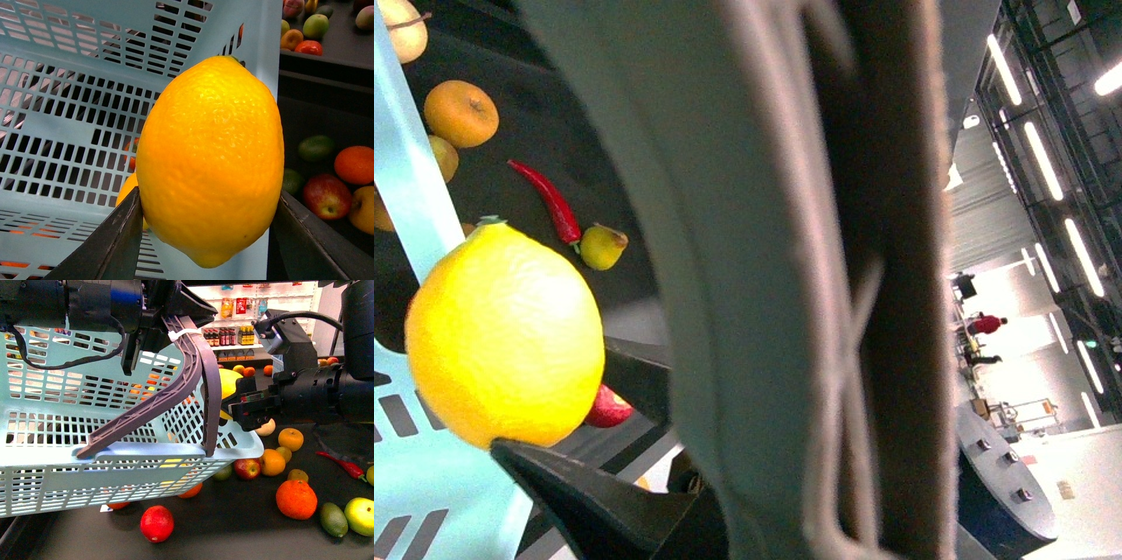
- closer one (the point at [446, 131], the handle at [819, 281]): handle at [819, 281]
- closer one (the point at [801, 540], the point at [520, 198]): point at [801, 540]
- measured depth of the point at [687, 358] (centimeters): 7.0
